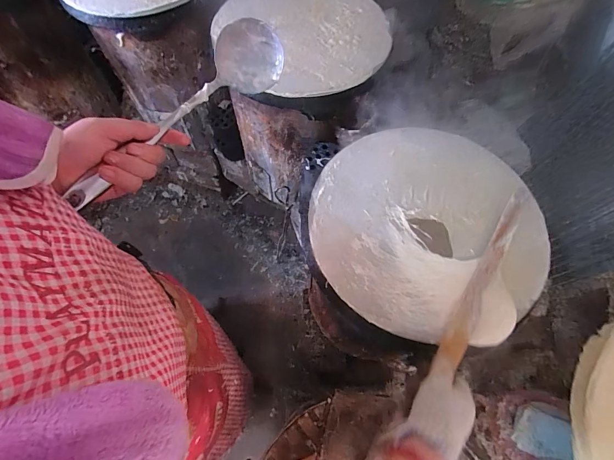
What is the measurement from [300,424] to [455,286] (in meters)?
0.312

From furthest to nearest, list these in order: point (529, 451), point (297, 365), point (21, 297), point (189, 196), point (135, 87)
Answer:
point (189, 196) → point (297, 365) → point (135, 87) → point (529, 451) → point (21, 297)

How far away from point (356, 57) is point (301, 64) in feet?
0.390

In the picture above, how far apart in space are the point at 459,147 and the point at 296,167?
422 millimetres

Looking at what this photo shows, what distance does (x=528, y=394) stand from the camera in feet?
1.973

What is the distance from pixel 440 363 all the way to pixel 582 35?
1.654 meters

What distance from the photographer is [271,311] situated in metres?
1.321

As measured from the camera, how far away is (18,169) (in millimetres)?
214

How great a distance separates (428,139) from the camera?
594 millimetres

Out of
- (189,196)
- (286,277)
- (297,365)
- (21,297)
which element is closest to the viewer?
(21,297)

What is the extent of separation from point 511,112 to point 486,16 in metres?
0.491

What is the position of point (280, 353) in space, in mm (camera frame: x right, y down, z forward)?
(-101, 478, 1249)

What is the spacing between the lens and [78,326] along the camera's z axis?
19.9cm

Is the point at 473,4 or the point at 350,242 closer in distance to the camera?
the point at 350,242

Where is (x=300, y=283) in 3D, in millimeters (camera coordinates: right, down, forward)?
(-29, 224, 1355)

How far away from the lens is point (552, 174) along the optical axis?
4.752ft

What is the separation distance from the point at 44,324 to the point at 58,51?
1172 mm

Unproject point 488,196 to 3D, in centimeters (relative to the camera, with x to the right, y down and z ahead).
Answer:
(30.1, -5.5, 53.6)

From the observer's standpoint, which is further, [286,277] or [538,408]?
[286,277]

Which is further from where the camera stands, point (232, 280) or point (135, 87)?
point (232, 280)

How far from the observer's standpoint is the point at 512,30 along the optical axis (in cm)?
124.0

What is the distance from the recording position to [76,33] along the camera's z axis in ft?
3.308

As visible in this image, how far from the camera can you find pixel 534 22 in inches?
47.38
